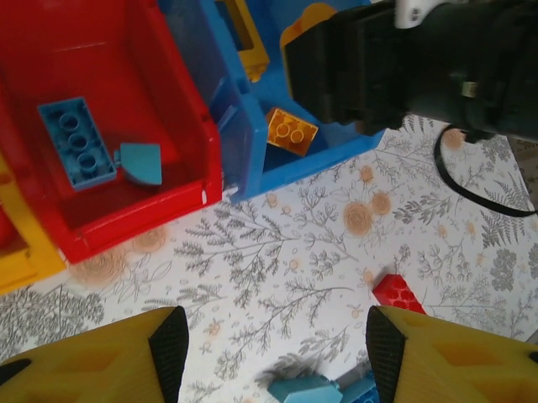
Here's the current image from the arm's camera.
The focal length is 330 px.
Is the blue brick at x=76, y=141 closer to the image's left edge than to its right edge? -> yes
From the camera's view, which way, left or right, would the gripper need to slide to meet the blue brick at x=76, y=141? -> left
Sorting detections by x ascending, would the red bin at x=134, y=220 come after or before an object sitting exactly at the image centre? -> before
